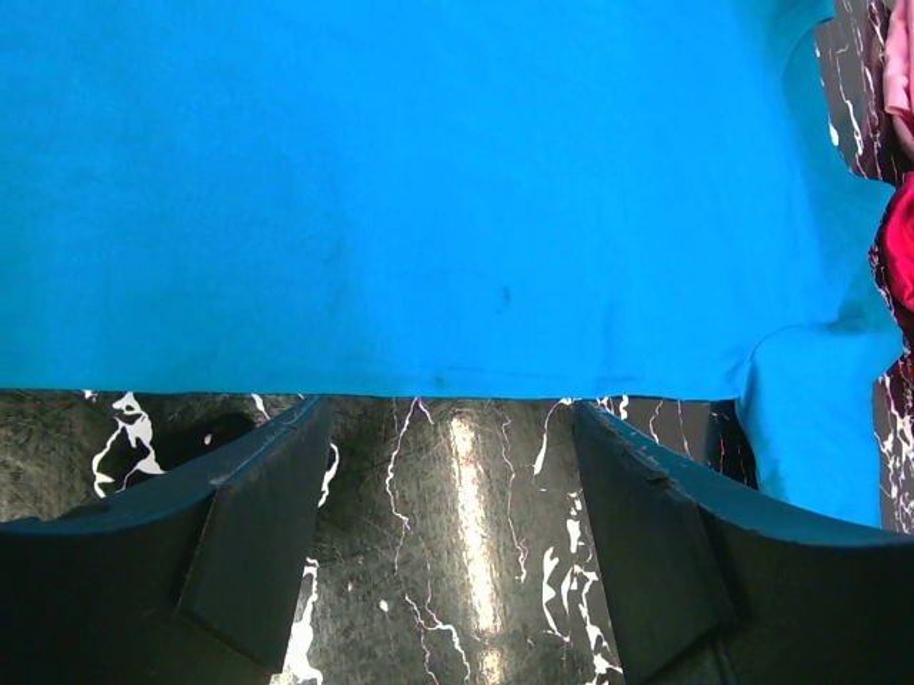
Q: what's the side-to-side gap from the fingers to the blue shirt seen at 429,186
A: Probably 1.2cm to the left.
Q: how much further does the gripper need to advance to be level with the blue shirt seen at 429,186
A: 12.5cm ahead.
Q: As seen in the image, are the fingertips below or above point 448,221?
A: The fingertips appear below point 448,221 in the image.
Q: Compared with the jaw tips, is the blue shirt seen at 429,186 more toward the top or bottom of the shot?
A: The blue shirt seen at 429,186 is nearer the top of the shot than the jaw tips.
